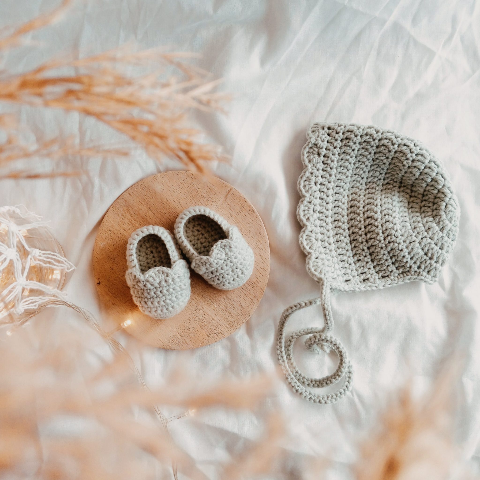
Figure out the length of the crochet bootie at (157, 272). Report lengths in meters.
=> Approximately 0.092 m.
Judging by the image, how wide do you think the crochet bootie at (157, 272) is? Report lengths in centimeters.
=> Approximately 6.1 cm.
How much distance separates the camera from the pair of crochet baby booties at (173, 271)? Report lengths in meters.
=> Approximately 0.599 m.
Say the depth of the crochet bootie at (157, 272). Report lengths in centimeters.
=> Approximately 59.3 cm.
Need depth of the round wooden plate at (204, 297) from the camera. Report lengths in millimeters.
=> Approximately 631 mm.
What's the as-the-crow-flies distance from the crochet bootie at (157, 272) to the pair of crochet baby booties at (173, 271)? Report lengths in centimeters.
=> Approximately 1.6 cm.
